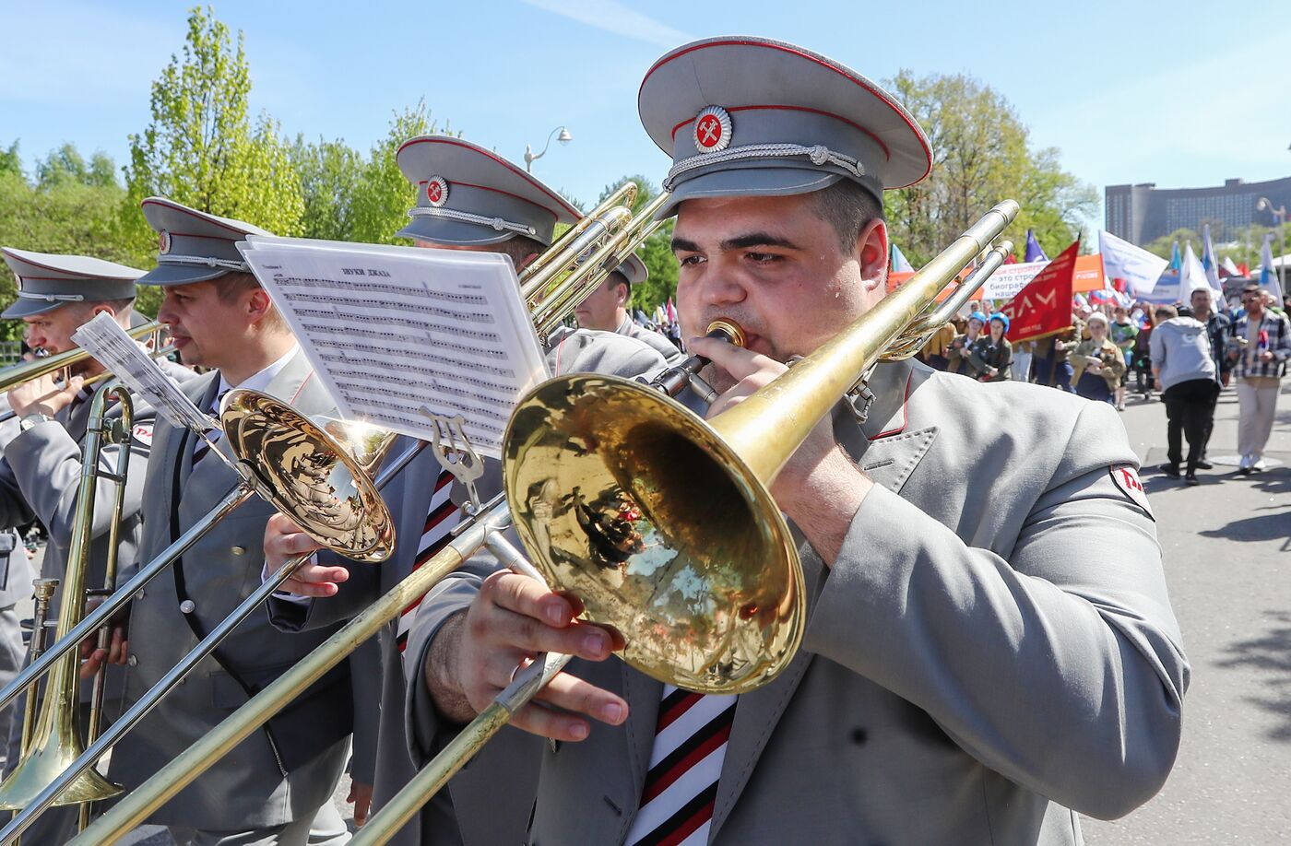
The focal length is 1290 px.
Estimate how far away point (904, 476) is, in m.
1.003
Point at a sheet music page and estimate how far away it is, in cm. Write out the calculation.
Pixel: (407, 332)
Opposite edges: (239, 246), (531, 386)
Size in the image = sqrt((531 - 239)^2 + (386 - 246)^2) = 324 px
Real size ≈ 24.7 cm
Distance from the camera = focal length * real size / size in the image = 1290 * 24.7 / 324 = 98.3 cm
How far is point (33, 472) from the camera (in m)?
1.795
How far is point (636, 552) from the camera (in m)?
0.920
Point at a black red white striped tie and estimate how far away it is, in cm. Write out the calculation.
Pixel: (432, 541)
Opposite edges: (399, 650), (452, 475)
Size in the image = sqrt((452 - 399)^2 + (650 - 475)^2) = 183 px
Real size ≈ 20.4 cm
Distance from the camera = focal length * real size / size in the image = 1290 * 20.4 / 183 = 143.8 cm
